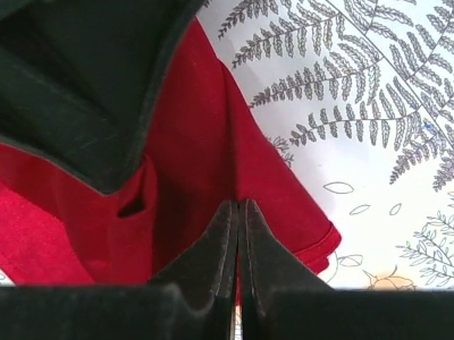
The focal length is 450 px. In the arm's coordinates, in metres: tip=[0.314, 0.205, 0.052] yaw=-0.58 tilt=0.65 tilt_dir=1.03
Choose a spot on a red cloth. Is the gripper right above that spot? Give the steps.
Red cloth: at (44, 227)
Where the gripper would land: (241, 187)
Error right in the picture ≈ -0.086 m
Error up in the picture ≈ -0.023 m
Picture right, in the arm's axes = (cos(yaw), sin(yaw)) = (cos(-0.58), sin(-0.58)) = (0.836, -0.548)
Picture up, in the arm's axes = (-sin(yaw), cos(yaw)) = (0.548, 0.836)
Move = error right · picture right + error up · picture up = -0.086 · (0.836, -0.548) + (-0.023) · (0.548, 0.836) = (-0.084, 0.028) m
New position = tip + move = (0.314, 0.205) + (-0.084, 0.028) = (0.230, 0.233) m
Distance to move = √((-0.084)² + 0.028²) = 0.089 m
Lined up (within 0.02 m)? 0.089 ≥ 0.02, so no
